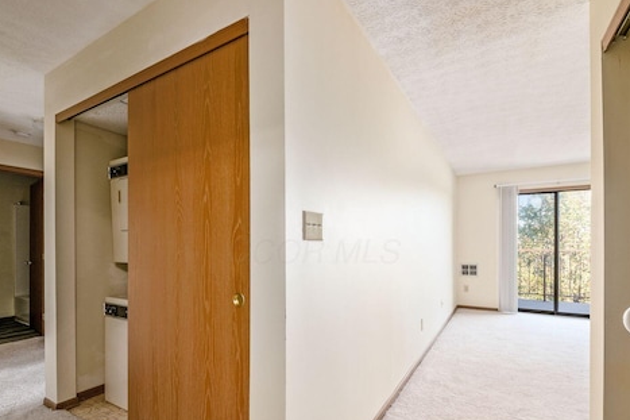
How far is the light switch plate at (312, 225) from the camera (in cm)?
137.1
